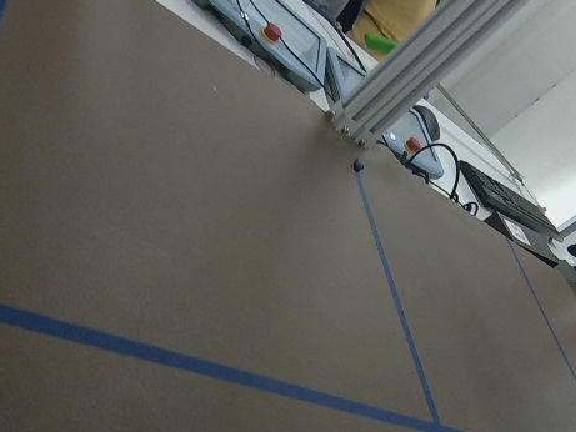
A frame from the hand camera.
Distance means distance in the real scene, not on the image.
Euclidean pixel (146, 225)–pixel (25, 395) ... 0.147 metres
pixel (324, 426) z-depth ... 0.390 metres
pixel (100, 315) observed depth ... 0.324 metres
distance camera to pixel (25, 395) ... 0.269 metres
pixel (146, 225)/pixel (396, 362) farther from lens ... pixel (396, 362)
true distance pixel (509, 426) to pixel (405, 48) ... 0.421 metres
closer: pixel (509, 426) or pixel (405, 48) ... pixel (509, 426)
